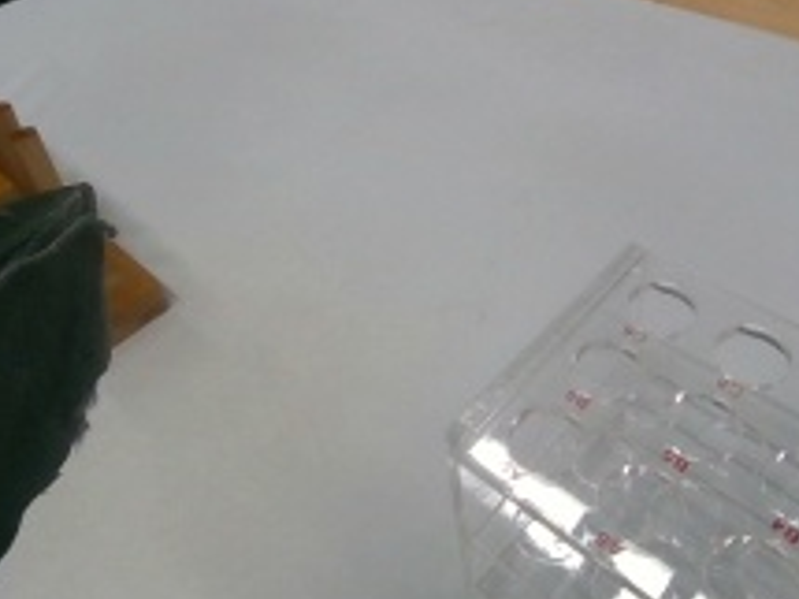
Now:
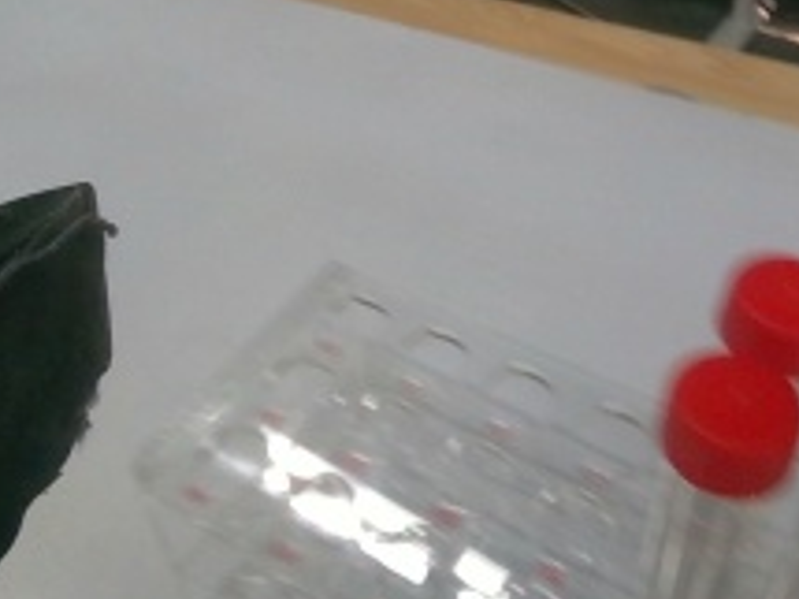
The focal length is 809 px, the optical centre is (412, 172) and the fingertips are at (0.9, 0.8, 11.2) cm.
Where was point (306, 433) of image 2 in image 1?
[610, 416]
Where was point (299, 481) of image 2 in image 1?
[607, 467]
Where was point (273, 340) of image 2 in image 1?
[573, 321]
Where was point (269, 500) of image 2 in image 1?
[578, 483]
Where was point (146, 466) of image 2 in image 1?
[457, 437]
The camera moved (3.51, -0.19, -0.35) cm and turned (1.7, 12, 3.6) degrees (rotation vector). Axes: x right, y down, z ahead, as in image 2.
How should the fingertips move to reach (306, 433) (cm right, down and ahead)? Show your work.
In image 1: (610, 416)
Lens distortion: small
With the camera's turn undone = (610, 416) rotated by (-1.7, -12, -3.6) degrees = (453, 427)
Shift in x = 453 − 306 = 147 px
Pixels from centre = 453 − 412 = 41 px
Depth = (focal length × move right − pixels from centre × move ahead) / shift = (809 × 3.51 − 41 × (-0.35)) / 147 = (2839.59 − (-14.35)) / 147 = 2853.94 / 147 = 19.4 cm
Right of the camera = (x − centre x) × depth / focal length = (306 − 412) × 19.4 / 809 = -2.5 cm
Down from the camera = (y − centre y) × depth / focal length = (433 − 172) × 19.4 / 809 = 6.3 cm
From the fingertips = (right, down, depth) − fingertips = (-2.5, 6.3, 19.4) − (0.9, 0.8, 11.2) = (-3.4, 5.5, 8.2) cm
If I closed now, would that point be between the fingertips? no
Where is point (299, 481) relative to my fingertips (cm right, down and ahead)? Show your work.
In image 1: (607, 467)
Lens distortion: small
With the camera's turn undone = (607, 467) rotated by (-1.7, -12, -3.6) degrees = (454, 478)
Shift in x = 454 − 299 = 155 px
Pixels from centre = 454 − 412 = 42 px
Depth = (focal length × move right − pixels from centre × move ahead) / shift = (809 × 3.51 − 42 × (-0.35)) / 155 = (2839.59 − (-14.7)) / 155 = 2854.29 / 155 = 18.4 cm
Right of the camera = (x − centre x) × depth / focal length = (299 − 412) × 18.4 / 809 = -2.6 cm
Down from the camera = (y − centre y) × depth / focal length = (481 − 172) × 18.4 / 809 = 7.0 cm
From the fingertips = (right, down, depth) − fingertips = (-2.6, 7.0, 18.4) − (0.9, 0.8, 11.2) = (-3.5, 6.2, 7.2) cm
If I closed now, would that point be between the fingertips? no
